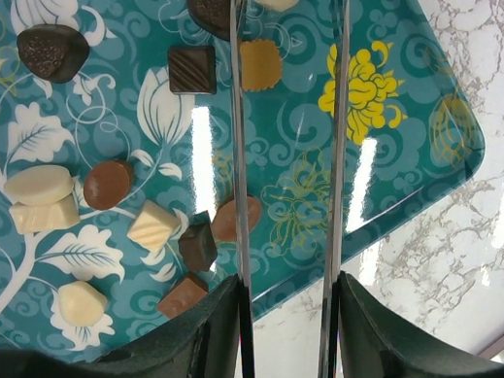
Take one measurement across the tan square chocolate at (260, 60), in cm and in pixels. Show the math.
Actual span ≈ 2.6 cm
Opposite edges: (260, 39), (262, 89)
Span in pixels = √((262 - 260)² + (89 - 39)²) = 50 px
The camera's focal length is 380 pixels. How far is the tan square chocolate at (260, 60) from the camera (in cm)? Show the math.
Distance from the camera = focal length × actual span / span in pixels = 380 × 2.6 / 50 = 19.8 cm
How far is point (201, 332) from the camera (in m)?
0.088
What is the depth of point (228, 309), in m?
0.114
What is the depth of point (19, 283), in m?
0.275
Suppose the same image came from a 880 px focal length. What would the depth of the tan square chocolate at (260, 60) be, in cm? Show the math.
Distance from the camera = focal length × actual span / span in pixels = 880 × 2.6 / 50 = 45.8 cm
